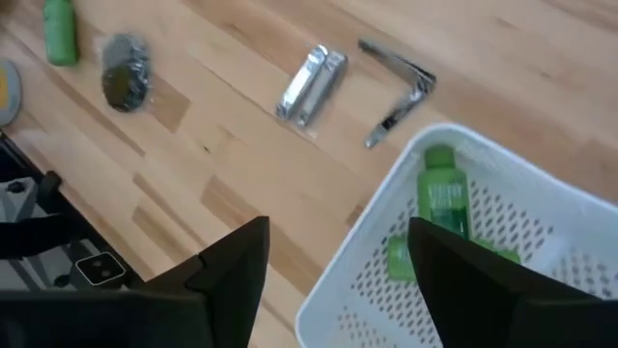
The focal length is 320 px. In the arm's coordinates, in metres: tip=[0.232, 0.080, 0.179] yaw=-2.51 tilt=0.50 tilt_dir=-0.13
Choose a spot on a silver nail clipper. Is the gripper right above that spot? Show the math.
Silver nail clipper: at (415, 75)
Spot straight below the gripper: (390, 197)
Offset right in the image: about 0.014 m
Offset up in the image: about 0.102 m
Image right, in the arm's axes = (cos(yaw), sin(yaw)) = (cos(-2.51), sin(-2.51)) = (-0.807, -0.590)
Image up, in the arm's axes = (-sin(yaw), cos(yaw)) = (0.590, -0.807)
Move = offset right * image right + offset up * image up = 0.014 * (-0.807, -0.590) + 0.102 * (0.590, -0.807) = (0.049, -0.091) m
New position = tip + move = (0.232, 0.080) + (0.049, -0.091) = (0.281, -0.011) m
Length of the move = sqrt(0.049^2 + (-0.091)^2) = 0.103 m
Lined up (within 0.02 m)? 0.103 >= 0.02, so no
